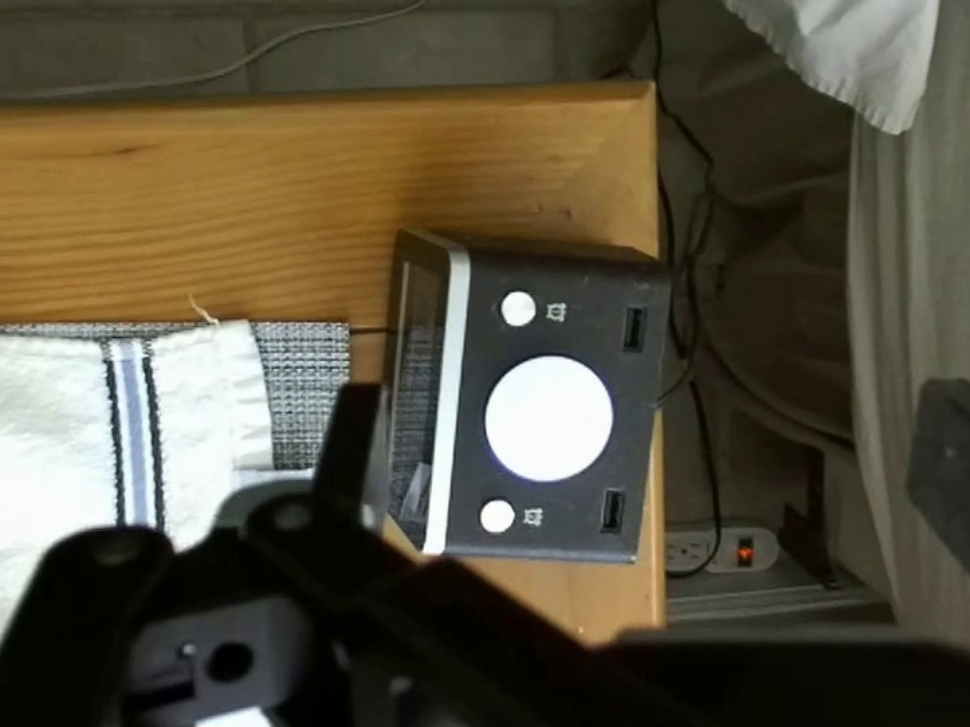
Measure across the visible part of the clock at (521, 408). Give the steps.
Physical span ≈ 9.9 cm
Opposite edges: (509, 558), (535, 245)
Apparent span = √((535 - 509)² + (558 - 245)²) = 314 px
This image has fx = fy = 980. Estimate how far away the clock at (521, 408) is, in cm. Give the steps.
Distance from the camera = focal length · physical span / apparent span = 980 · 9.9 / 314 = 30.9 cm
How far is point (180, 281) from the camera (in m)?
0.35
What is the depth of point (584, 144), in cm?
35.7
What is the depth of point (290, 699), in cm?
11.5
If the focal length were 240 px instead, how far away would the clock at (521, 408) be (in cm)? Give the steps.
Distance from the camera = focal length · physical span / apparent span = 240 · 9.9 / 314 = 7.6 cm
